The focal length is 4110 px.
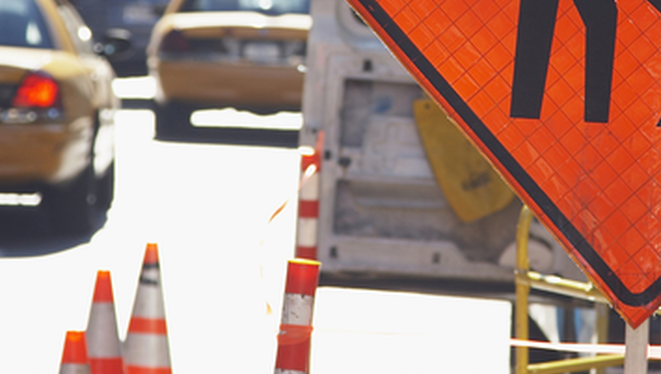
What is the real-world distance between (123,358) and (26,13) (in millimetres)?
12889

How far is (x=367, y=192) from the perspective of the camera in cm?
1858

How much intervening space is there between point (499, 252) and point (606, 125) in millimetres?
10884

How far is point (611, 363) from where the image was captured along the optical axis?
11.8 meters

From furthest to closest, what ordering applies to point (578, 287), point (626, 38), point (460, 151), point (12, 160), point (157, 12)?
1. point (157, 12)
2. point (12, 160)
3. point (460, 151)
4. point (578, 287)
5. point (626, 38)

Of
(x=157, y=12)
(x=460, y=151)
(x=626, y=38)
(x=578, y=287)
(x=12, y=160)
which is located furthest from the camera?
(x=157, y=12)

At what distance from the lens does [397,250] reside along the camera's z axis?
18412 millimetres

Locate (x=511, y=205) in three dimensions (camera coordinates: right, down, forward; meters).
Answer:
(0.80, 0.08, 18.24)

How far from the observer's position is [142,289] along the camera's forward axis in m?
14.7

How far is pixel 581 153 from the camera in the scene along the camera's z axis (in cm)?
737

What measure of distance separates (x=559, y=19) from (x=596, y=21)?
0.22ft

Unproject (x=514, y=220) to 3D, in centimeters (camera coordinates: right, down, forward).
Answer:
(81, 15, 1798)

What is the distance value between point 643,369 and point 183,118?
1352 inches

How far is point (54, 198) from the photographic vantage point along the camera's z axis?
26.8 metres

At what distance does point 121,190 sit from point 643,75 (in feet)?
84.2

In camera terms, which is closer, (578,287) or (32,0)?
(578,287)

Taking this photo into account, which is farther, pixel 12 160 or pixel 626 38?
pixel 12 160

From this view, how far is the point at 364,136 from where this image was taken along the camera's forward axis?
18.6 m

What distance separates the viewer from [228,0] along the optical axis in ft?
135

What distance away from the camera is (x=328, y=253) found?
1847 centimetres

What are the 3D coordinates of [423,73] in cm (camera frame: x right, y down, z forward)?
(17, -20, 739)

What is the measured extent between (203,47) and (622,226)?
32.3 meters
